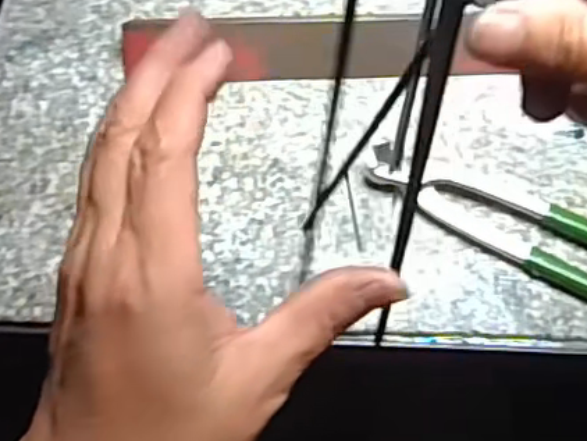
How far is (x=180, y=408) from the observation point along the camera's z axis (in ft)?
0.769

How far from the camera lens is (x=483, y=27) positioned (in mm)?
212

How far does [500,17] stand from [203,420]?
5.49 inches

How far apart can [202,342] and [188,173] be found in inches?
1.91

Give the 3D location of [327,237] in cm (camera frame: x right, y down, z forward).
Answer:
(1.9, 0.9, 45.4)

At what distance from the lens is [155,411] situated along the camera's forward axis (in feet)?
0.760

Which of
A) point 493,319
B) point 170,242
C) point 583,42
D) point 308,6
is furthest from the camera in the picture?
point 308,6

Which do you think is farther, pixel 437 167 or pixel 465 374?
pixel 465 374

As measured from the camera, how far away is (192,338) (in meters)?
0.234

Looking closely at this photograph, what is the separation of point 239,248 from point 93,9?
201 mm

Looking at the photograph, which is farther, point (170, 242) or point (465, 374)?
point (465, 374)

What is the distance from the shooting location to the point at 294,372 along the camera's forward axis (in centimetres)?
25.2

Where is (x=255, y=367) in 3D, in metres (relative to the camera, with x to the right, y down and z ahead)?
(-0.011, 0.044, 0.248)

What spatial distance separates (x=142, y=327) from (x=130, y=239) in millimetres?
25

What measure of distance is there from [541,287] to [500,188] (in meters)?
0.060

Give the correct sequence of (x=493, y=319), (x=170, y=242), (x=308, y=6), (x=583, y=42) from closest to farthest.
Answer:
(x=583, y=42) < (x=170, y=242) < (x=493, y=319) < (x=308, y=6)

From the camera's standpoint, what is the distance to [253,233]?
458 millimetres

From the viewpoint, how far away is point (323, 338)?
0.252 meters

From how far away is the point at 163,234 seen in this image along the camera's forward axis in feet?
0.760

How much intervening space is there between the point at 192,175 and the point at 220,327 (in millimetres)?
46

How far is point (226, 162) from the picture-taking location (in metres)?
0.478

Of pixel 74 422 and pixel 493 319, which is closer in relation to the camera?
pixel 74 422

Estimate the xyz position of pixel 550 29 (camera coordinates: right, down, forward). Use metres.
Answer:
(0.067, -0.049, 0.208)
